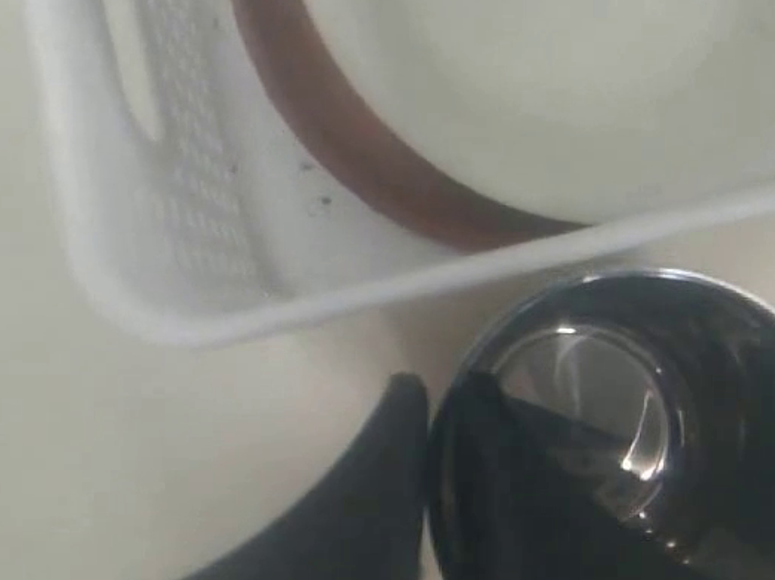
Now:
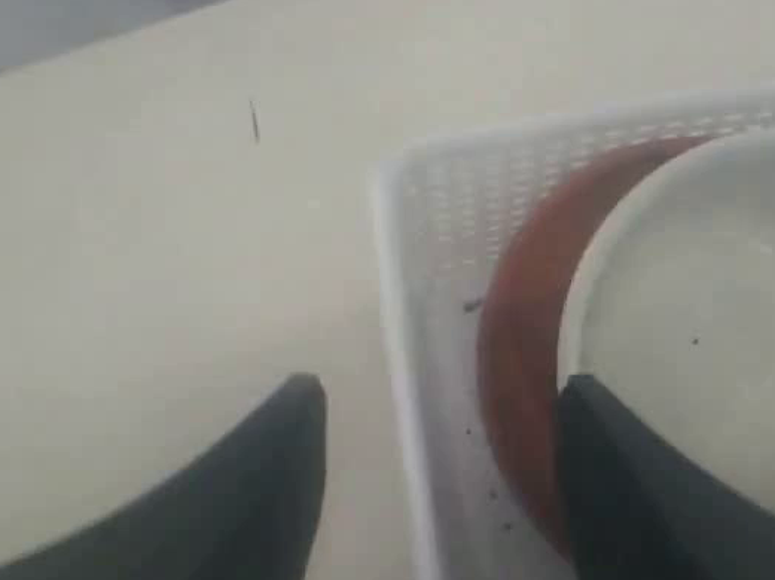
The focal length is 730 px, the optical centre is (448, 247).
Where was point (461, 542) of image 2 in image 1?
[256, 222]
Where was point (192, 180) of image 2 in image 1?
out of view
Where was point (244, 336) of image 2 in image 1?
out of view
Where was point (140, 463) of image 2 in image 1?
out of view
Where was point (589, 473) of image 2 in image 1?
on the gripper
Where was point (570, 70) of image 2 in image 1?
out of view
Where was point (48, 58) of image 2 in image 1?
out of view
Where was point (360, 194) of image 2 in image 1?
out of view
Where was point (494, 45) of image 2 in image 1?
out of view
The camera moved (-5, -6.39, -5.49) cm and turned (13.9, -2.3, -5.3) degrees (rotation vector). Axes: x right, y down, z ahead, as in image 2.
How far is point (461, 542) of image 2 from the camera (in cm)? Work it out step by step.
In image 1: (256, 222)
Lens distortion: small
Corrected for the turn = (256, 222) rotated by (-13.9, 2.3, 5.3) degrees = (279, 384)
Disparity in x = 279 - 461 = -182 px
Pixels from centre = 279 - 448 = -169 px
Depth = (focal length · move right - pixels from centre · move ahead) / disparity = (730 · (-5) - (-169) · (-5.49)) / (-182) = (-3650 - 927.81) / (-182) = -4577.81 / (-182) = 25.2 cm
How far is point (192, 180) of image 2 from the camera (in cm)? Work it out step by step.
In image 1: out of view, so can't triangulate
Estimated depth ≈ 30.9 cm
